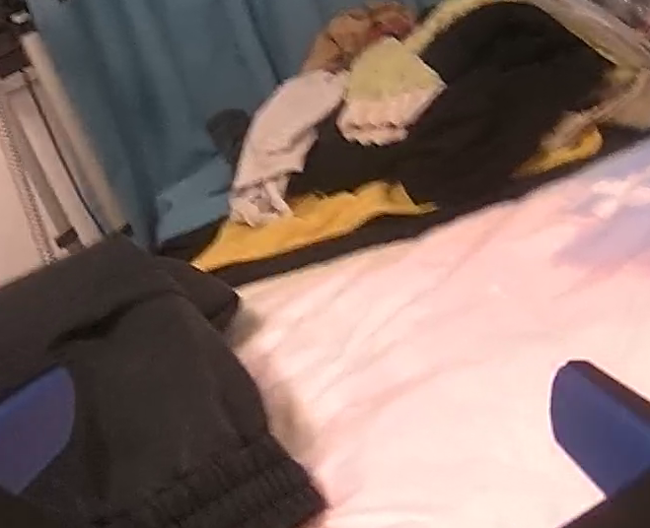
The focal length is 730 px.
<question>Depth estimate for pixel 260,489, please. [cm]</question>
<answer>34.8 centimeters.</answer>
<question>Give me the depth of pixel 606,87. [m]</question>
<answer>1.048 meters.</answer>
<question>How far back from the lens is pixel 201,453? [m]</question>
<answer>0.350 meters.</answer>
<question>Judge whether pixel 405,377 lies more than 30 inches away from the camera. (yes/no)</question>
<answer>No.</answer>
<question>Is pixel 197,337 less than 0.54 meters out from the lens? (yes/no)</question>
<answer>Yes.</answer>
